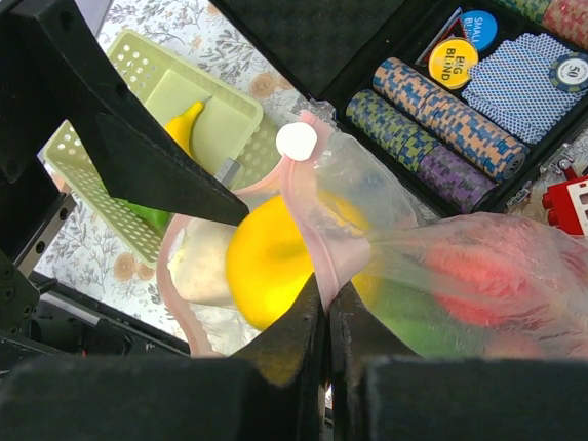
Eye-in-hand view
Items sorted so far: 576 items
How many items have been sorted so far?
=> 576 items
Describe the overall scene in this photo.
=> A black gripper is over a table with a floral-patterned covering, next to a translucent bag with a pink edge that holds colorful items. A pale green basket sits on one side, and an open black case of poker chips and playing cards sits on the other.
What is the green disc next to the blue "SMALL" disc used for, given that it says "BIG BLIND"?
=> The disc that says "BIG BLIND" is yellow, not green, and it marks the big blind in poker.
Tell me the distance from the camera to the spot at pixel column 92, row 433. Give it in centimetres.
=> Somewhere near 3.2 cm.
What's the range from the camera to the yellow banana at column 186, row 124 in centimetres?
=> Depth: 60.6 cm.
